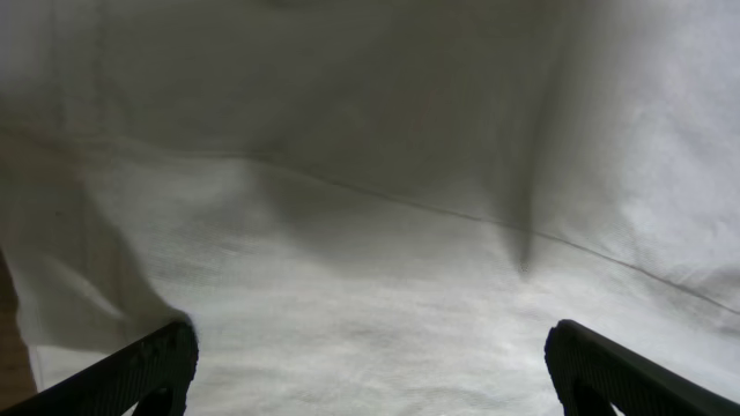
Q1. is it lined up with the white fabric at <382, 180> within 0.02 m or not
Return JSON.
A1. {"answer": false}

